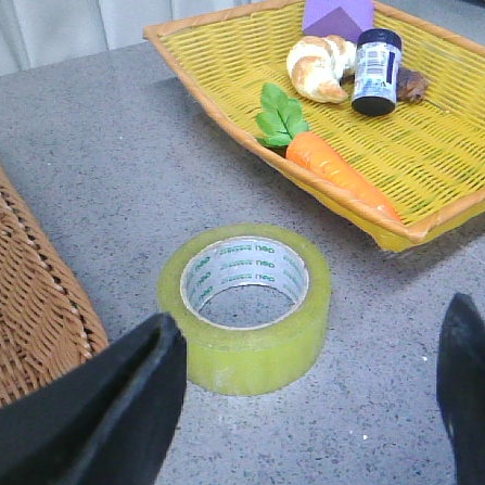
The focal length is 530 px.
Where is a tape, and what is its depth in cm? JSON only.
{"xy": [231, 360], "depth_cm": 30.8}
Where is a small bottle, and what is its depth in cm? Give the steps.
Position in the image: (379, 51)
Opposite edges: (372, 115), (381, 28)
Size in the image = √((381 − 372)² + (115 − 28)²) = 87 px
Real size ≈ 8.9 cm
Depth = focal length × real size / size in the image = 530 × 8.9 / 87 = 54.2 cm
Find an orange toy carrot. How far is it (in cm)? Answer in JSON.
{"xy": [282, 122], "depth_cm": 49.2}
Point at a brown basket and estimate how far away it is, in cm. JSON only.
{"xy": [38, 328], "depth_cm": 31.5}
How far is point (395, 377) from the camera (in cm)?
35.0
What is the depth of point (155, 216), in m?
0.454
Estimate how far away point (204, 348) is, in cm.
30.5
